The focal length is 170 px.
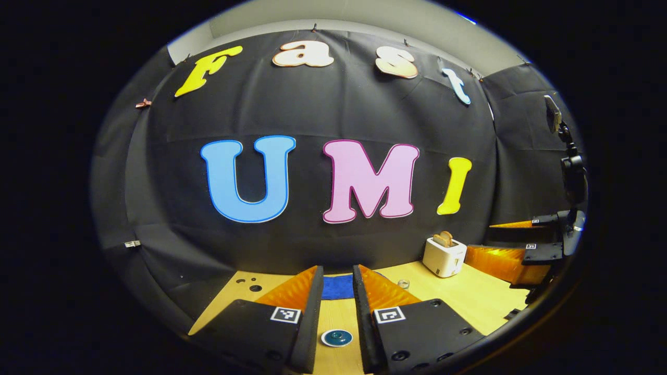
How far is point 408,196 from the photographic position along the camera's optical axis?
593 millimetres

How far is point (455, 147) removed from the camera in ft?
1.95

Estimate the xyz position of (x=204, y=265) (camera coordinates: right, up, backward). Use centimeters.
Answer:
(-61.1, -39.9, -53.1)

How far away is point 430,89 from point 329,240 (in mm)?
900

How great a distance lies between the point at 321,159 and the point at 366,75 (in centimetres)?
45.3

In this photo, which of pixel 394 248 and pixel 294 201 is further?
pixel 394 248

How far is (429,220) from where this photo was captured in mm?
636

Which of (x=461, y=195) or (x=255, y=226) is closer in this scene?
(x=255, y=226)

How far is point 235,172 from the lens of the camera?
0.48m

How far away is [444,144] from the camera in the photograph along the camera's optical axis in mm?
585

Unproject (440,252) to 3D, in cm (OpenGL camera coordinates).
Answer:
(44.9, -29.0, -55.2)

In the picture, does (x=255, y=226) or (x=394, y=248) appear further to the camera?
(x=394, y=248)

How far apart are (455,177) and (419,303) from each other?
75.8 centimetres

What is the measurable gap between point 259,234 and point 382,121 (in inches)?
25.65

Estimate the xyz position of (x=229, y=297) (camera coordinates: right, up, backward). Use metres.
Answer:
(-0.416, -0.479, -0.436)

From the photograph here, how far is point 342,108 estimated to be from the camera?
0.52m

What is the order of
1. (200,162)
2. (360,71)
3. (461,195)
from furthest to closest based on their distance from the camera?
(461,195) → (360,71) → (200,162)

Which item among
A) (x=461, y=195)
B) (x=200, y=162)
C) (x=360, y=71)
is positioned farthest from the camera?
(x=461, y=195)

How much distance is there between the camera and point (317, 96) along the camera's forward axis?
1.646ft

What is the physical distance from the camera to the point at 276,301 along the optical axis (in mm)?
77

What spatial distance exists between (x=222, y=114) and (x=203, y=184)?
29.5 cm

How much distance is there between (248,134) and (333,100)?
323 millimetres

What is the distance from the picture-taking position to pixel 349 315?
0.41 m
